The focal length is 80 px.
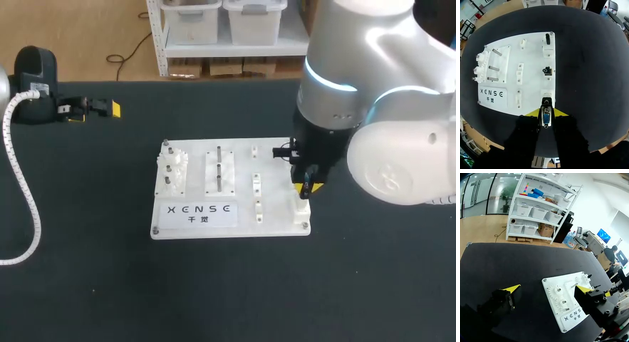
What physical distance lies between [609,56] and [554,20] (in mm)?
244

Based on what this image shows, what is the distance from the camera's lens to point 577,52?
0.191 metres

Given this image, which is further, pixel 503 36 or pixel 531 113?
pixel 503 36

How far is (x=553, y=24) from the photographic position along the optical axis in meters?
0.201

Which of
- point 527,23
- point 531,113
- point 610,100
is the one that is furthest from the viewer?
point 527,23

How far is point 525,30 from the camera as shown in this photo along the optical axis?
0.210 m

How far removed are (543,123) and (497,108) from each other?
178 millimetres

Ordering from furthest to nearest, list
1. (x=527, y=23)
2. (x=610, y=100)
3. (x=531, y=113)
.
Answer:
1. (x=527, y=23)
2. (x=610, y=100)
3. (x=531, y=113)

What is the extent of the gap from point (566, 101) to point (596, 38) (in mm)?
248

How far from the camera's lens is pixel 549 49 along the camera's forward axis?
169 mm

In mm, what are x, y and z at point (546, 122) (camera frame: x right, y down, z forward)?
(1, 55, 100)

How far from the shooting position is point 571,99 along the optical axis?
0.188 m

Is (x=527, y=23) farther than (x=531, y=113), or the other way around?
(x=527, y=23)

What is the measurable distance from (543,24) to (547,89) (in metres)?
0.229

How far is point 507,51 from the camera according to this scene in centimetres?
19.6

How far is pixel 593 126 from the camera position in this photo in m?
0.176

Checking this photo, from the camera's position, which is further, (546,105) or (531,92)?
(531,92)

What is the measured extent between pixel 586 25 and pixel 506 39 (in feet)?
1.015

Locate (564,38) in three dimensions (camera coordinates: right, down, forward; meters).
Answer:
(0.061, -0.144, 0.196)

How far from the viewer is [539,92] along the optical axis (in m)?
0.189

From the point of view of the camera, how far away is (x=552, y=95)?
18.6 centimetres

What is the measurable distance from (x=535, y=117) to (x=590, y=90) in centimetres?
17.4

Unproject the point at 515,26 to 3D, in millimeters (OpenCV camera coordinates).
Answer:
(-124, -232, 216)
